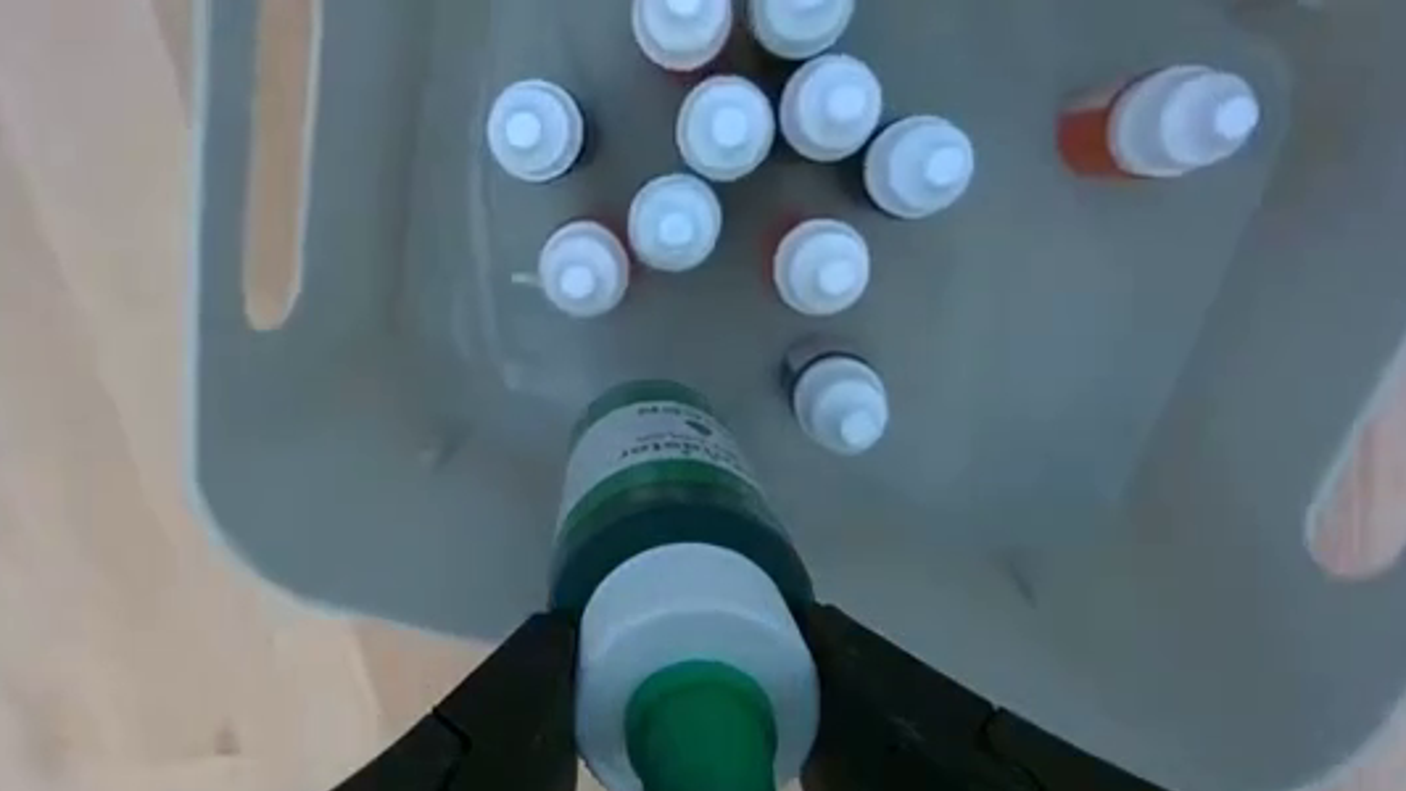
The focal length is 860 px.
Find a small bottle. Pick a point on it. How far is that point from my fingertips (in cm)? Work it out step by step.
Where the fingertips would meet: pixel (674, 630), depth ≈ 11.0 cm
Small bottle: pixel (1172, 119), depth ≈ 14.3 cm
Ahead = object depth - fingertip depth = 14.3 - 11.0 = 3.3 cm
Right of the fingertips ≈ 8.8 cm
Down from the fingertips ≈ -8.0 cm
Distance = sqrt(ahead^2 + right^2 + down^2) = sqrt(3.3^2 + 8.8^2 + (-8.0)^2) = 12.3 cm
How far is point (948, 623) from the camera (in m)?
0.185
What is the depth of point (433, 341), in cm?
20.9
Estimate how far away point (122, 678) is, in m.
0.255
